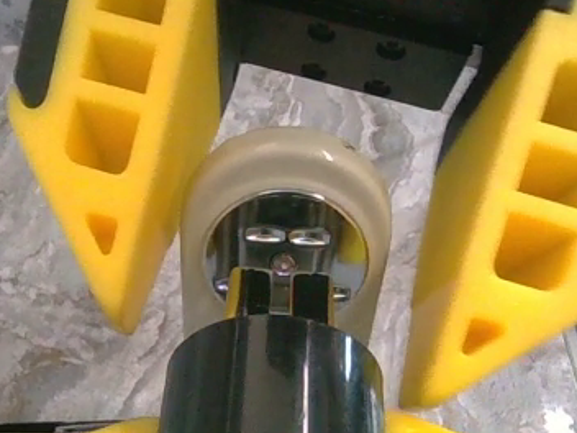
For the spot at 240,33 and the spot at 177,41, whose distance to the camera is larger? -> spot at 240,33
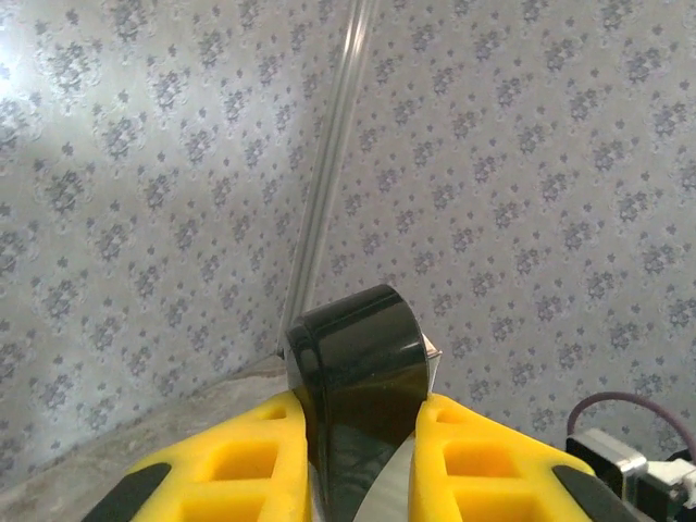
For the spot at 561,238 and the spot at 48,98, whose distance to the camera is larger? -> spot at 561,238
